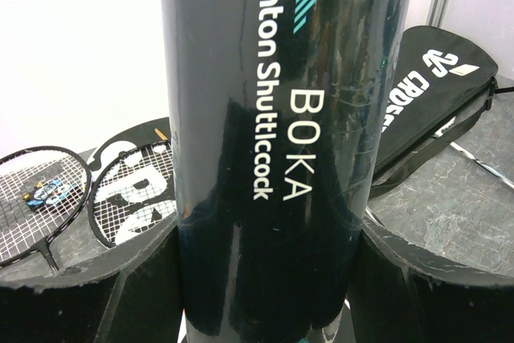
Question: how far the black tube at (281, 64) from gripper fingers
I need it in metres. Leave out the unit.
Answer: 0.091

